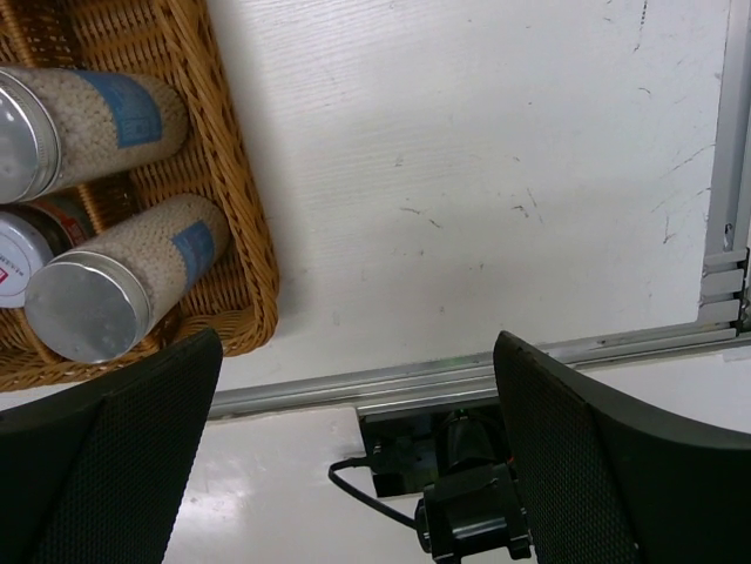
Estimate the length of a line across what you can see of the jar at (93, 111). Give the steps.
Actual span ≈ 5.9 cm
Edge pixels: (93, 72), (93, 179)
Span in the image = 179 - 72 = 107 px
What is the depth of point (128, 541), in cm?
9.4
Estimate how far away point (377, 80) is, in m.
0.33
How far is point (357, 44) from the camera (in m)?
0.32
